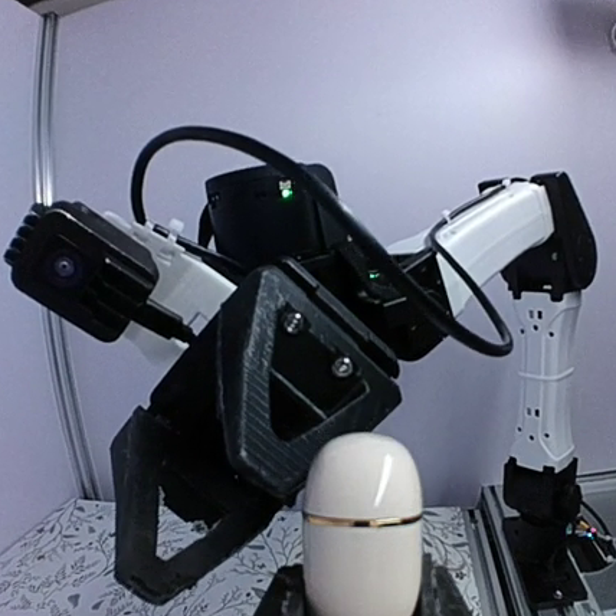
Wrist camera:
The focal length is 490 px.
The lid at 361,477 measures 1.9 centimetres across.
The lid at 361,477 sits 7.8 centimetres from the camera.
